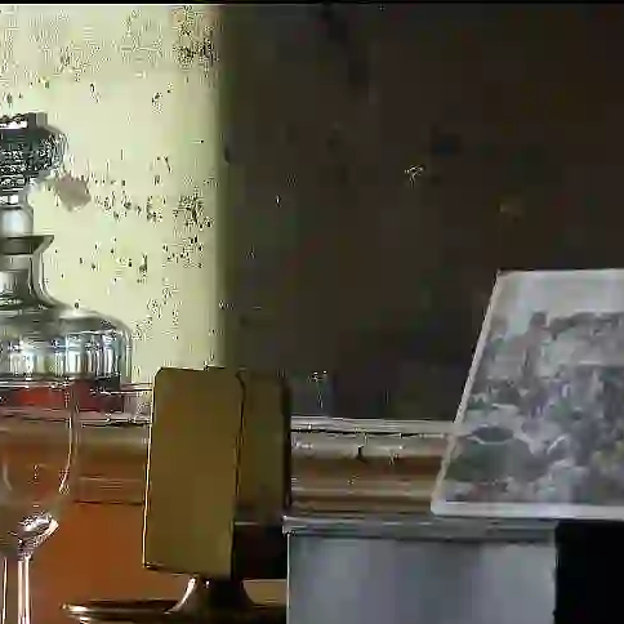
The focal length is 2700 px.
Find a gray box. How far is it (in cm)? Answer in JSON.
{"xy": [424, 605], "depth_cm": 118.9}
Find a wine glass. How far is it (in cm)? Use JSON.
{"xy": [16, 494], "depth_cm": 132.3}
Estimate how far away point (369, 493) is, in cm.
132.3
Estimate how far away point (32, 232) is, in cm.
143.4
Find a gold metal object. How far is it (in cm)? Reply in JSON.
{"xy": [209, 530], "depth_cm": 127.9}
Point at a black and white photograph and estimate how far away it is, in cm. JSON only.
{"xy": [592, 392], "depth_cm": 122.7}
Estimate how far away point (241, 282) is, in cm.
137.4
